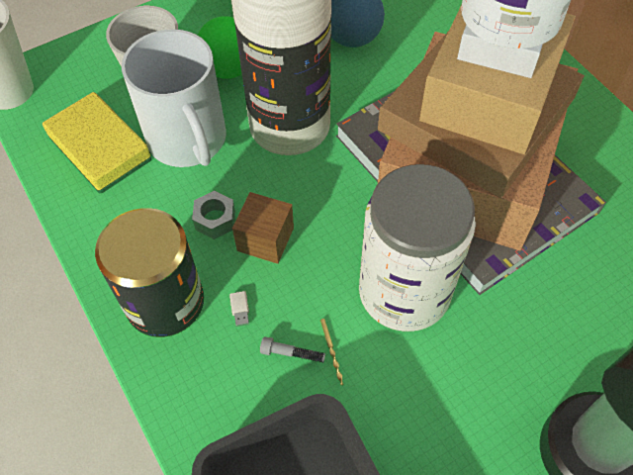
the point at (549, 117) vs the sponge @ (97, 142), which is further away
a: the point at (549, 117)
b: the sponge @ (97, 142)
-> b
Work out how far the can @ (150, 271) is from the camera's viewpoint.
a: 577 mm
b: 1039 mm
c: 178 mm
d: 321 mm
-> a
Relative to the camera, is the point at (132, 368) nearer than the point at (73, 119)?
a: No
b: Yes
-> b
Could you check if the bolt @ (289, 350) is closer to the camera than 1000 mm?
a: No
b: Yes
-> b
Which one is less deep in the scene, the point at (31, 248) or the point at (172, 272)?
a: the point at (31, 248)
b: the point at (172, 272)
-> b
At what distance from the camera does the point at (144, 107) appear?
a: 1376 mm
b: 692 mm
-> b
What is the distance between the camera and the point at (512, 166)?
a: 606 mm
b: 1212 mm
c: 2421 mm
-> a
